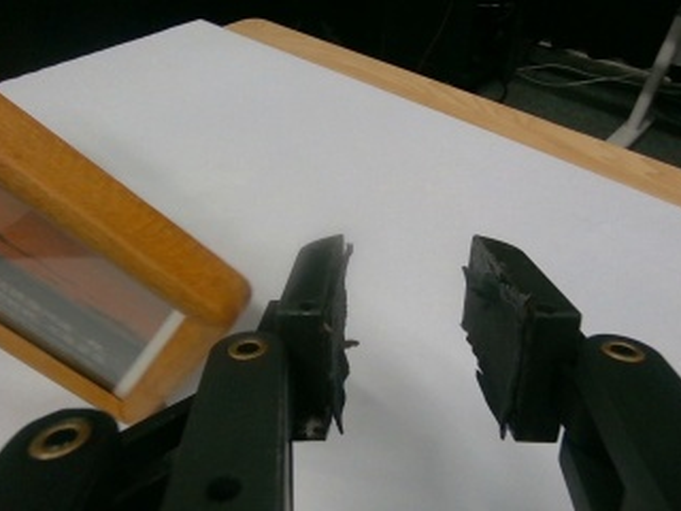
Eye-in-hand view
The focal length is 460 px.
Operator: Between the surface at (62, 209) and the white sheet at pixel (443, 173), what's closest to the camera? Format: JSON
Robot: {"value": "surface at (62, 209)"}
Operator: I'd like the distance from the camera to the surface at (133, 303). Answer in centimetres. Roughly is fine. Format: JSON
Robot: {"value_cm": 15}
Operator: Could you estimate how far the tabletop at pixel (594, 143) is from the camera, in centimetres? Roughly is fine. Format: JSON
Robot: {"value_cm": 43}
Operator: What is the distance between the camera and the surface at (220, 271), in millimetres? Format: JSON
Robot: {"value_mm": 150}
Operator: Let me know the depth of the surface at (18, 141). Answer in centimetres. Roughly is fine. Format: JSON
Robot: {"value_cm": 14}
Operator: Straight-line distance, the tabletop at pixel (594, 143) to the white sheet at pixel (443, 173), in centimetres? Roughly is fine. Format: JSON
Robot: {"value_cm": 17}
